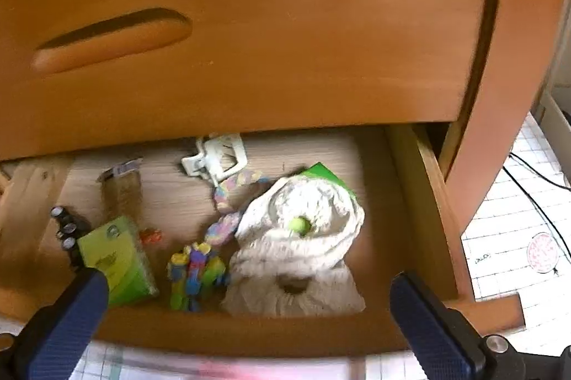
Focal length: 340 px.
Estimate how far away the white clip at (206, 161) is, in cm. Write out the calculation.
Physical size ≈ 5.6 cm
Edge pixels: (188, 174), (241, 139)
Apparent size = √((241 - 188)² + (174 - 139)²) = 64 px
Distance from the camera = focal length · physical size / apparent size = 340 · 5.6 / 64 = 29.7 cm
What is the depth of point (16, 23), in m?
0.140
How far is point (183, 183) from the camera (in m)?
0.313
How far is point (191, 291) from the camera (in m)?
0.213
